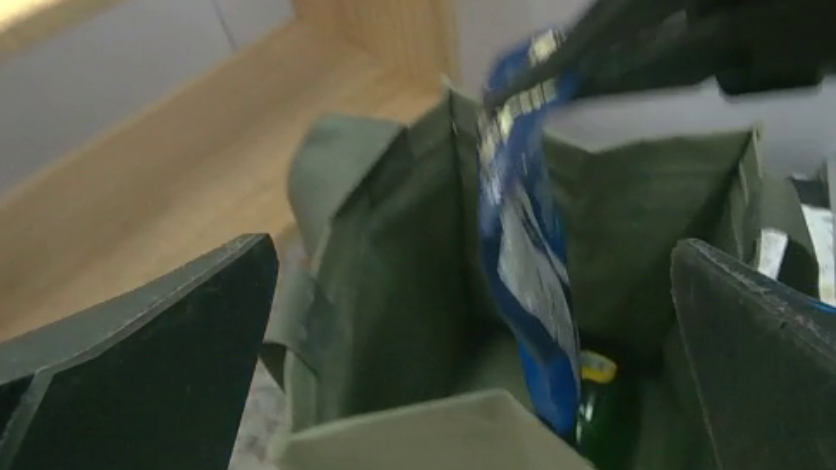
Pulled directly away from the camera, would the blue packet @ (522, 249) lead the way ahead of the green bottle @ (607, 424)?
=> No
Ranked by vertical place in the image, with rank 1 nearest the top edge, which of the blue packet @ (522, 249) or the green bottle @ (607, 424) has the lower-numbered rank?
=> The blue packet
